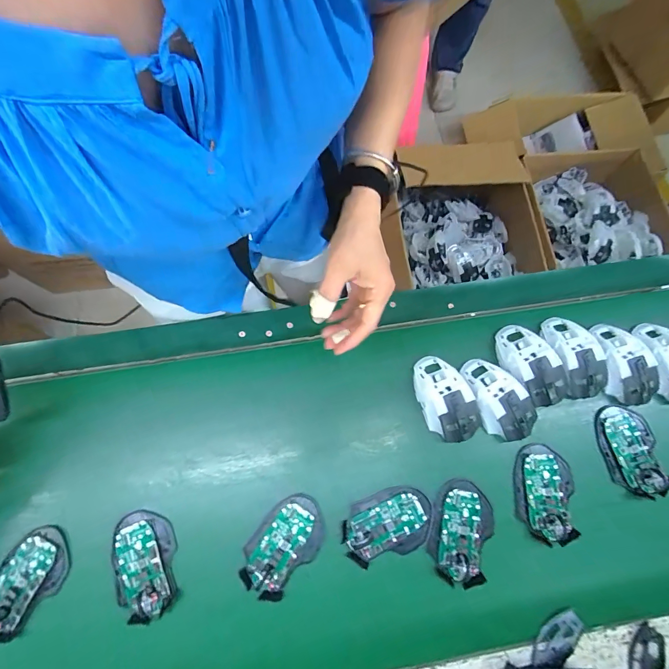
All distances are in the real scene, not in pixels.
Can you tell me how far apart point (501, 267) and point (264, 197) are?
95.2 centimetres

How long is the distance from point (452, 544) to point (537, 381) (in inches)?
9.23

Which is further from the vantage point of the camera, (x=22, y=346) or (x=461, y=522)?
(x=22, y=346)

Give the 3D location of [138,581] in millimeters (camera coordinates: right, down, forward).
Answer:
(-228, 288, 426)

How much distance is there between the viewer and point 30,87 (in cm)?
14.5

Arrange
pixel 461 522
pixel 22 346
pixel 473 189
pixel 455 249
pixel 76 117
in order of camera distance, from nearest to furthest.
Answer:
pixel 76 117, pixel 461 522, pixel 22 346, pixel 455 249, pixel 473 189

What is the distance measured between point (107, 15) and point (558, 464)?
0.583 m

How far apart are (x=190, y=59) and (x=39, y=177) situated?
88 millimetres

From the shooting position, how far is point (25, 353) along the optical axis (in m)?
0.494

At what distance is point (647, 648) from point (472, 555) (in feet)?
0.721

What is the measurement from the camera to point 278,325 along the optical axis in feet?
1.726

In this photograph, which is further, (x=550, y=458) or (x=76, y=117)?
(x=550, y=458)

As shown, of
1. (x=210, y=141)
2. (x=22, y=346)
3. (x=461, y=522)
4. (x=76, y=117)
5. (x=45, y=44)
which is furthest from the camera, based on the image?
(x=22, y=346)

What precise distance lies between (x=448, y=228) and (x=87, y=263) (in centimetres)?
121.1

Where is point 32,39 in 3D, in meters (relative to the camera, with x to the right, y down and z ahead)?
(-0.111, -0.109, 0.135)

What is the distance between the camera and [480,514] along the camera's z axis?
17.97 inches

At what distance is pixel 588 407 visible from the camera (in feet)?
1.661

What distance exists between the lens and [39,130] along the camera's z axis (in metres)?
0.157

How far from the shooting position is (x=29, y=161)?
0.163m

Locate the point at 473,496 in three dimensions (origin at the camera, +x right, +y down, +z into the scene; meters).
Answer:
(0.175, 0.204, 0.462)

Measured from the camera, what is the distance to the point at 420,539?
450 mm

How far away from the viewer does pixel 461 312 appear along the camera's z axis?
1.747 feet

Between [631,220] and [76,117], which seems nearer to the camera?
[76,117]
